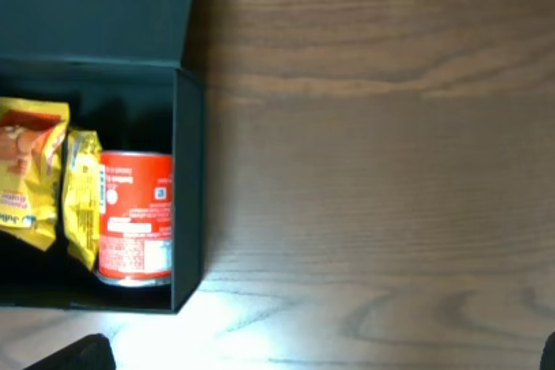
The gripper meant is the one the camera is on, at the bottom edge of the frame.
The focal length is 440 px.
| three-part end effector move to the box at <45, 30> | left 8 inches; up 2 inches; forward 10 inches |
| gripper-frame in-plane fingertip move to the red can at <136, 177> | left 5 inches; down 2 inches |
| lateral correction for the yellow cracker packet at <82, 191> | left 8 inches |
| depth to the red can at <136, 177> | 13 inches |
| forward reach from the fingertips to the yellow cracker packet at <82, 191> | 10 inches |
